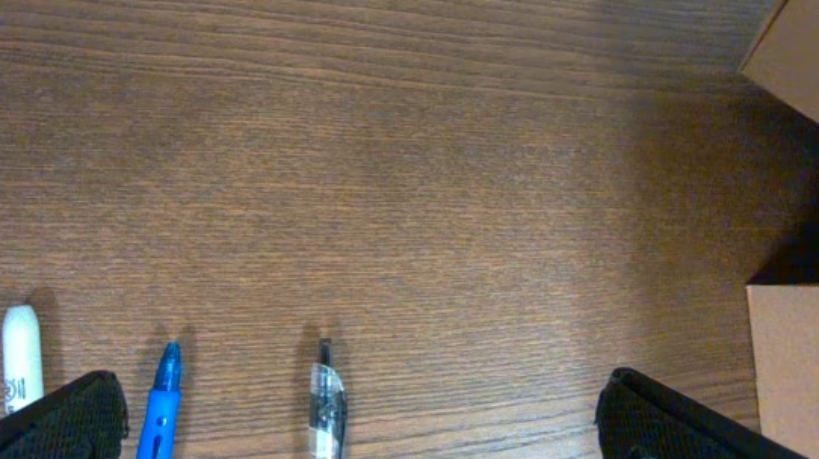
Distance and direction, both horizontal and vertical, from the gripper's aim to the blue pen, in cm? Just the number. Use signs: + is right and up. -> [-7.5, -7.4]
Is the blue pen still farther away than 7 cm along the line the tool tip is pointing? Answer yes or no. -> no
